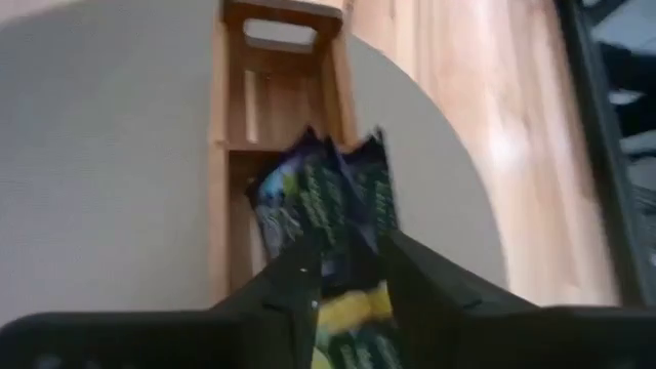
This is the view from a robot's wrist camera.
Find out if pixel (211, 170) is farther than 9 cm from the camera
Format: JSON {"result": true}
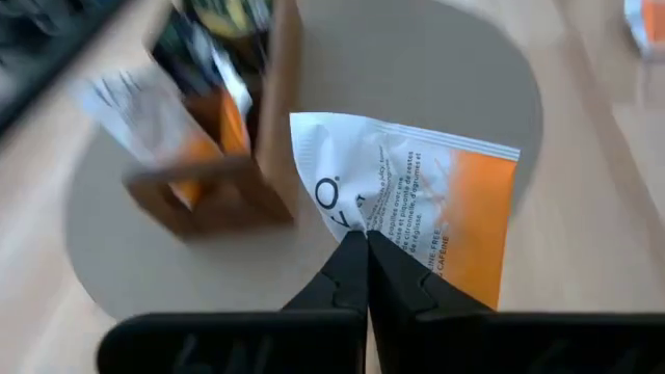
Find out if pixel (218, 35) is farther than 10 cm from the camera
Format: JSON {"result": true}
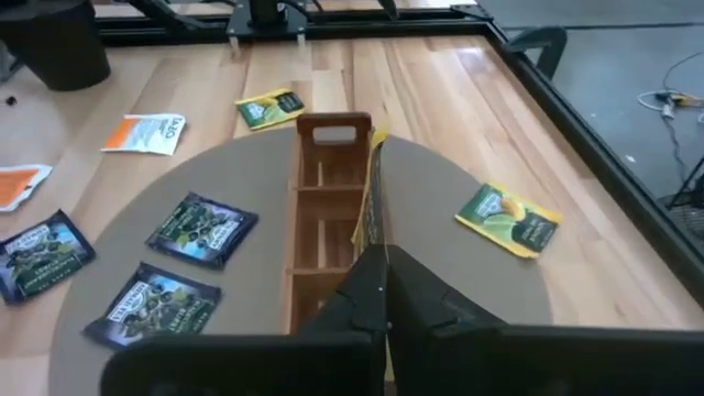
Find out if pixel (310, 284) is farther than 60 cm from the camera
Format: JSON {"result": false}
